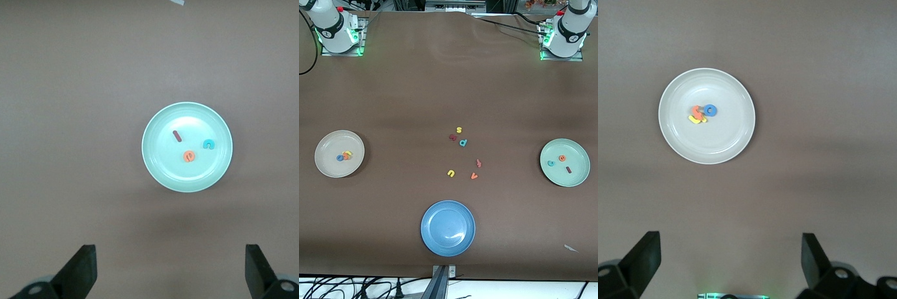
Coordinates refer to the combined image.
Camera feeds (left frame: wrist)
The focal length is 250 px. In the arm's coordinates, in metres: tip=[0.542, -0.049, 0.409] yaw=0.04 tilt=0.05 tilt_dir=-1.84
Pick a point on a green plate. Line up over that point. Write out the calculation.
Green plate: at (166, 166)
Where the gripper would land: (185, 158)
Offset right in the picture ≈ -0.045 m
Offset up in the picture ≈ -0.019 m
Picture right, in the arm's axes = (cos(yaw), sin(yaw)) = (cos(0.04), sin(0.04)) = (0.999, 0.040)
Picture up, in the arm's axes = (-sin(yaw), cos(yaw)) = (-0.040, 0.999)
Move = offset right × picture right + offset up × picture up = -0.045 × (0.999, 0.040) + (-0.019) × (-0.040, 0.999) = (-0.044, -0.021) m
Goal = tip + move = (0.542, -0.049) + (-0.044, -0.021) = (0.498, -0.070) m
Distance to move = √((-0.044)² + (-0.021)²) = 0.049 m
Lined up before the move (within 0.02 m)? 0.049 ≥ 0.02, so no
